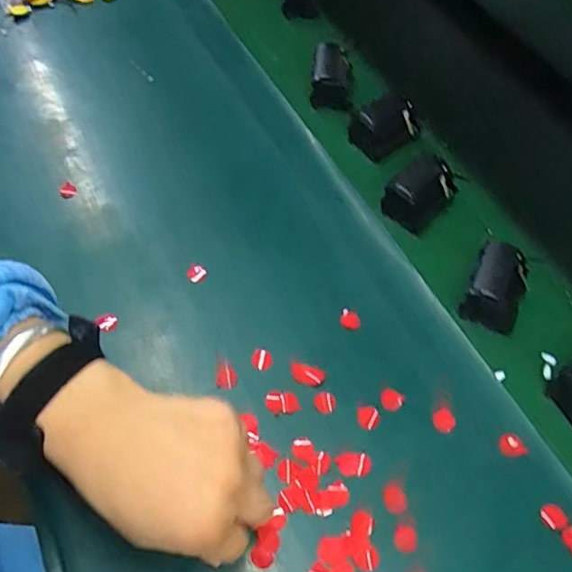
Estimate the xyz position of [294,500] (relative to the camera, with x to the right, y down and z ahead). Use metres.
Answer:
(0.006, 0.152, 0.376)

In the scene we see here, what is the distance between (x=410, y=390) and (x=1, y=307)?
0.30 meters

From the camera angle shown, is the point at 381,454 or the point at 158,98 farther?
the point at 158,98

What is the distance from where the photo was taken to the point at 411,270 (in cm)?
47.8

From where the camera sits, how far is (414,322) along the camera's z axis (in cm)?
45.7

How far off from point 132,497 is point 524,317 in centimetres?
37.0

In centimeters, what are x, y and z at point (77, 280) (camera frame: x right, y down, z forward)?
(-18.5, -0.5, 46.9)

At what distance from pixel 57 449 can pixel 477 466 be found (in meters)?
0.29

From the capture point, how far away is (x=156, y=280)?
0.47m

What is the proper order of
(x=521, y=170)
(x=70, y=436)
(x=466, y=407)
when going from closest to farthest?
(x=70, y=436) < (x=466, y=407) < (x=521, y=170)

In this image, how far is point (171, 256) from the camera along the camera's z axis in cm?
48.7

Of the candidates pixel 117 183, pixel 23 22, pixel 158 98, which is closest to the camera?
pixel 117 183

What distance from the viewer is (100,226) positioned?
502 millimetres

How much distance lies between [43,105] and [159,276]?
0.919ft

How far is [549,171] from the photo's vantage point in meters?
1.03

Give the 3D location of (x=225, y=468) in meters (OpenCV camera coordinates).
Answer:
(-0.031, 0.094, 0.273)

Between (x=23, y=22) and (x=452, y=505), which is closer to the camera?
(x=452, y=505)

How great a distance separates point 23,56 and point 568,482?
0.72 metres

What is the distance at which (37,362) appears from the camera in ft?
0.91

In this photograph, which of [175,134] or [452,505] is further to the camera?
[175,134]

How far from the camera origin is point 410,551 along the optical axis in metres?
0.36

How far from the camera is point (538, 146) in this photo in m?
1.02

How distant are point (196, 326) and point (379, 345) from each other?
153 mm
